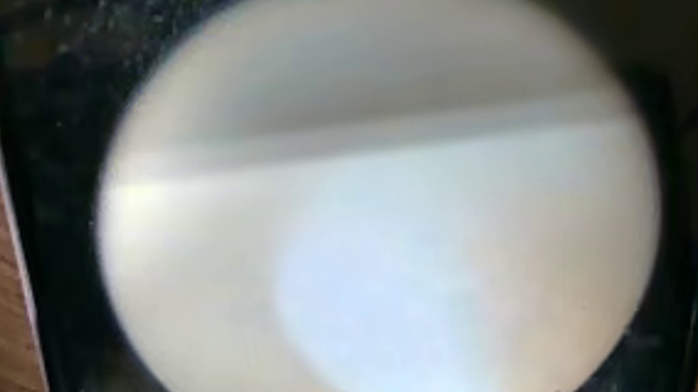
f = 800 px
Prompt: Along the viewing direction, how far away is the spot at x=681, y=311? A rough figure will do.
Response: approx. 91 mm

Prompt: Along the viewing direction, how far away is the spot at x=363, y=331? A rough figure will do.
Response: approx. 88 mm

Prompt: Along the viewing direction, how far away is the spot at x=60, y=60? A rough figure will do.
Response: approx. 77 mm

